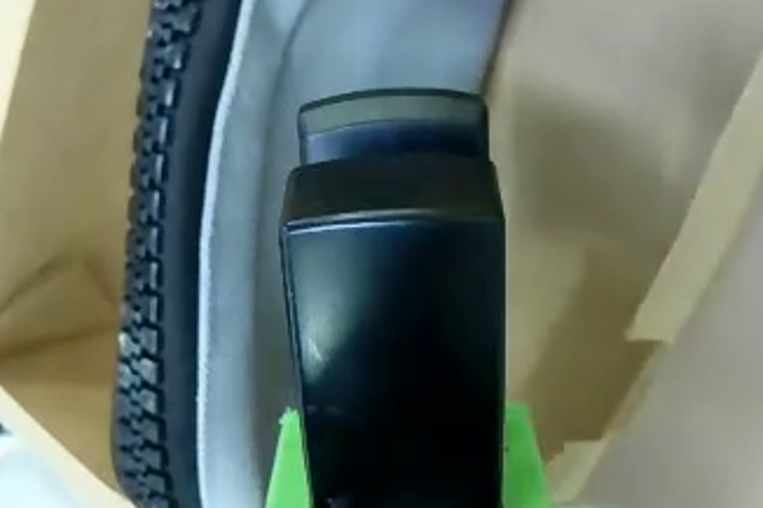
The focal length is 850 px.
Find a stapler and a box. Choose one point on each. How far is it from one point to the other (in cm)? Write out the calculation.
Stapler: pixel (394, 354), depth: about 10.5 cm
Box: pixel (733, 214), depth: about 16.2 cm
Gap in the image plane: about 7.5 cm
Depth gap = 16.2 - 10.5 = 5.7 cm
Total distance = sqrt(gap in the image plane^2 + depth gap^2) = sqrt(7.5^2 + 5.7^2) = 9.4 cm
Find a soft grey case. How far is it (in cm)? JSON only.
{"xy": [359, 26], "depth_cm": 19.9}
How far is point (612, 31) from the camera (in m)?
0.232
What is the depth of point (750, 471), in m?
0.235
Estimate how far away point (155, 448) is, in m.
0.202
